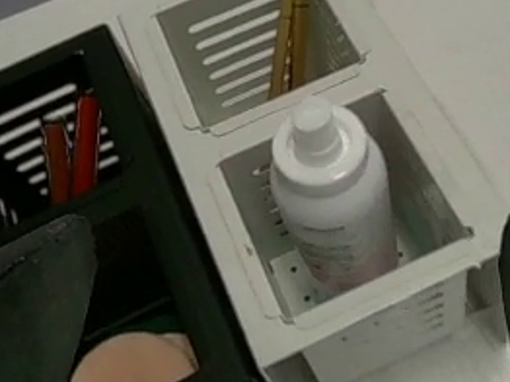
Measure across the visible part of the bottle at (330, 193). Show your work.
Real size ~ 4.2 cm
Endpoints: (281, 216), (385, 168)
Size in the image = sqrt((385 - 281)**2 + (216 - 168)**2) = 115 px
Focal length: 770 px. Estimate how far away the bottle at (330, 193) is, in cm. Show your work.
Distance = focal length * real size / size in the image = 770 * 4.2 / 115 = 28.1 cm
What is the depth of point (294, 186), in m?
0.268
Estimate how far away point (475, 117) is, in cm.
45.5
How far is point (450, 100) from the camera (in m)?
0.464
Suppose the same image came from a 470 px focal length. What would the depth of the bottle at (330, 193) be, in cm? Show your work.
Distance = focal length * real size / size in the image = 470 * 4.2 / 115 = 17.2 cm
